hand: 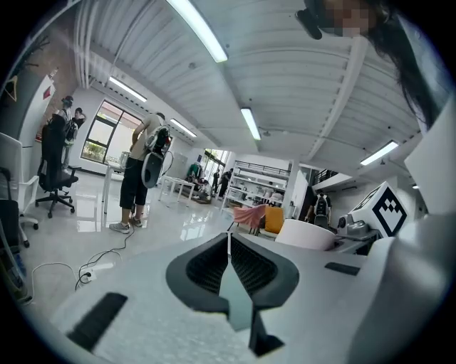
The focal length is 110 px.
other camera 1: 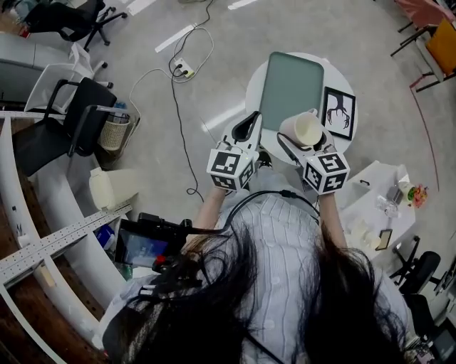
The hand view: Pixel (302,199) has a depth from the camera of 4.88 m.
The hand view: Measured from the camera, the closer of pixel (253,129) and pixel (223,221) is pixel (253,129).
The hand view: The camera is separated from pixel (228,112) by 2.62 m.
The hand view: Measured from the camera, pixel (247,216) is 2.31 m away.
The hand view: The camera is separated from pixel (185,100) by 2.41 m.
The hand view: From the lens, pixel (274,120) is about 2.38 m away.
